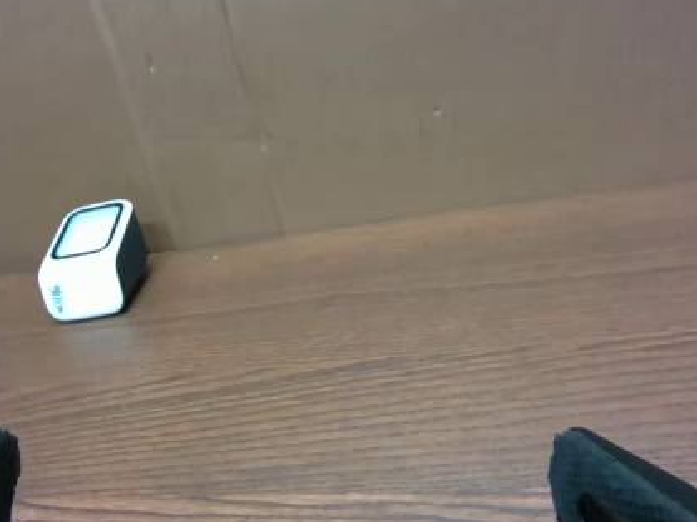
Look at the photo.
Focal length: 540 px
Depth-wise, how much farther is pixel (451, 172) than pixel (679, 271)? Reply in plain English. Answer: Roughly 6.2 in farther from the camera.
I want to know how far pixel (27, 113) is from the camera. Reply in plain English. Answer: Somewhere near 24.1 in.
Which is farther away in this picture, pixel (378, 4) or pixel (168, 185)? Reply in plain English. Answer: Farther: pixel (168, 185)
